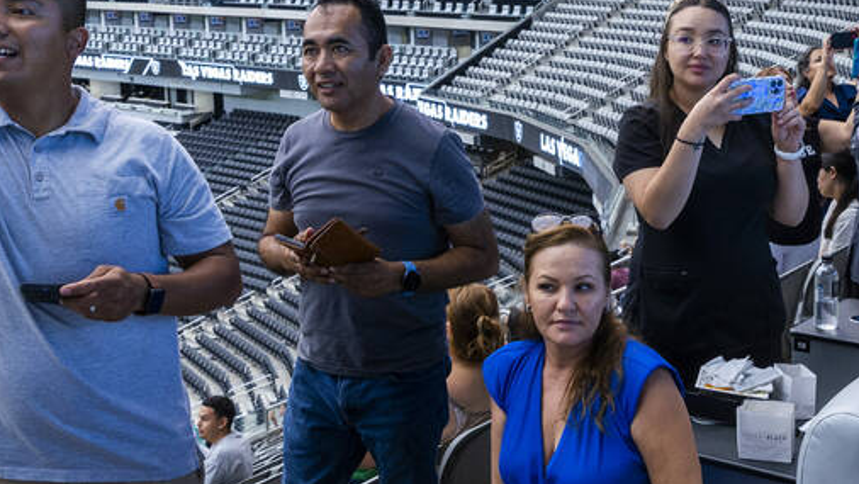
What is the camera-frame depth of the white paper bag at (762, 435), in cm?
295.1
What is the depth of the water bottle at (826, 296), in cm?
395.5
